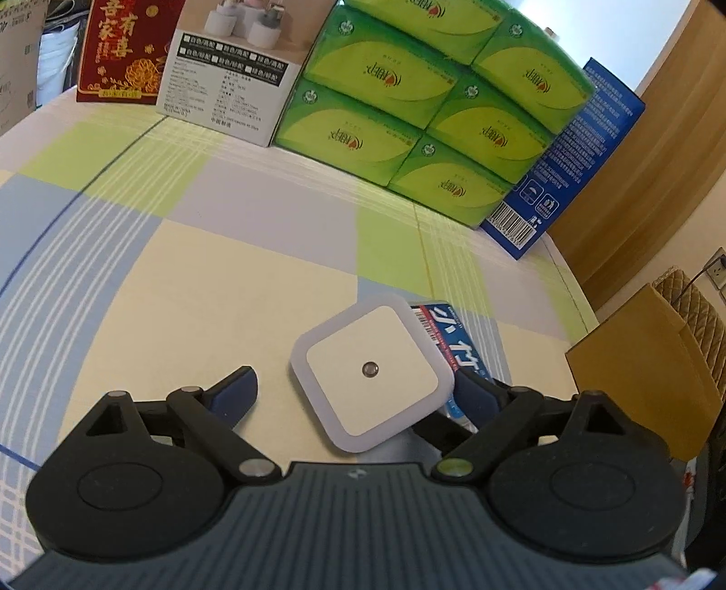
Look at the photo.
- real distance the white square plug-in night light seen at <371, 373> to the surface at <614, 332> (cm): 28.3
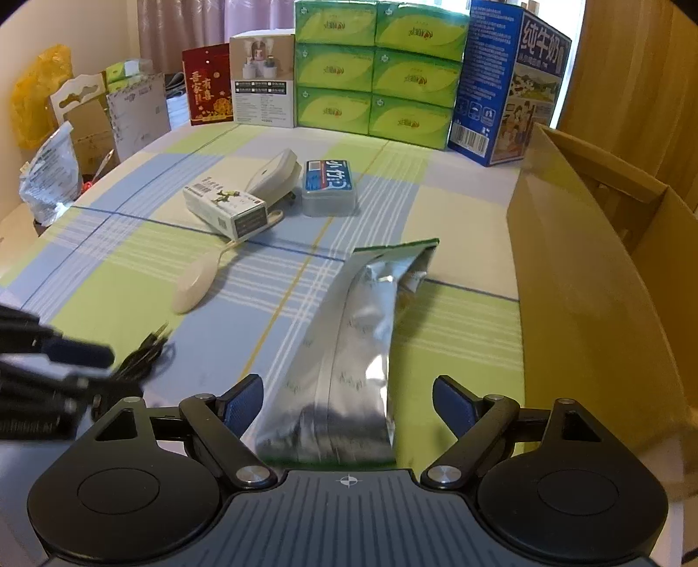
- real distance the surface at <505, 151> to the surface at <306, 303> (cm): 44.0
